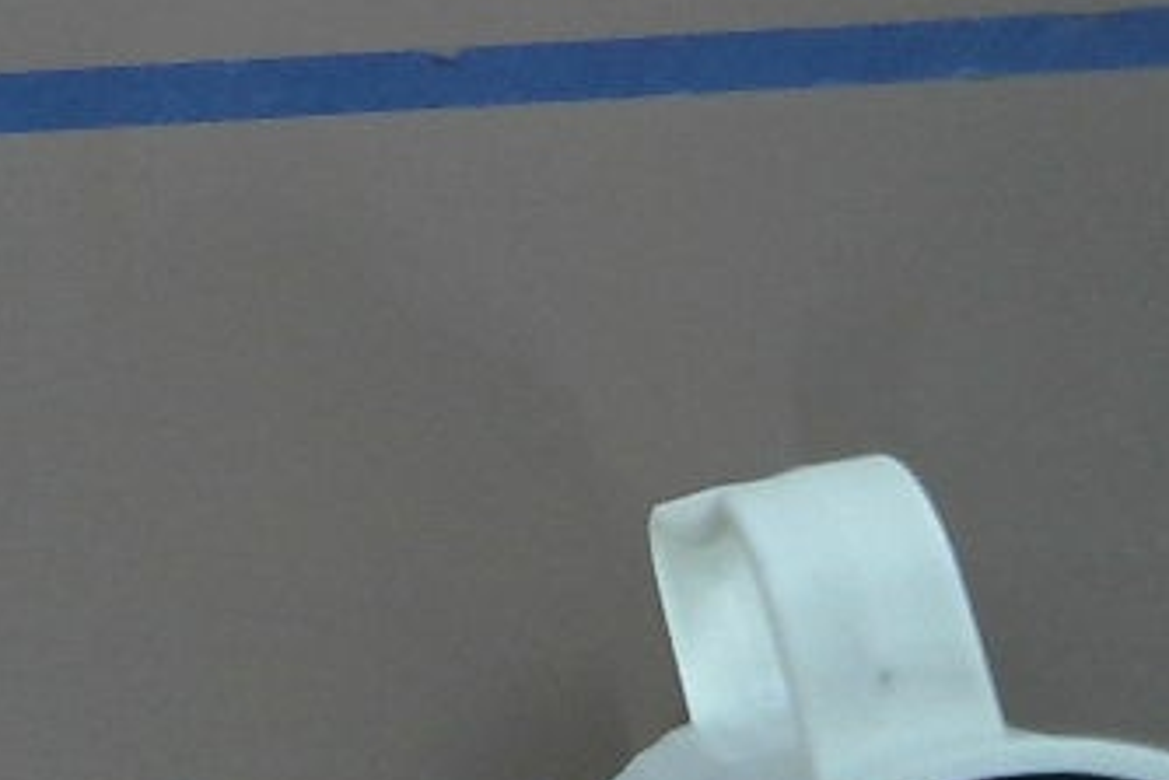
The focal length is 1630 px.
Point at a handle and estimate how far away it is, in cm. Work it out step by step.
Location: (813, 596)
Edges: (780, 477), (856, 754)
Apparent size = sqrt((856 - 780)^2 + (754 - 477)^2) = 287 px
Physical size ≈ 3.1 cm
Depth = focal length * physical size / apparent size = 1630 * 3.1 / 287 = 17.6 cm
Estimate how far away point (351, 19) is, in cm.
26.1
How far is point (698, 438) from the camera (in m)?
0.26
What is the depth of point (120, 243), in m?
0.26
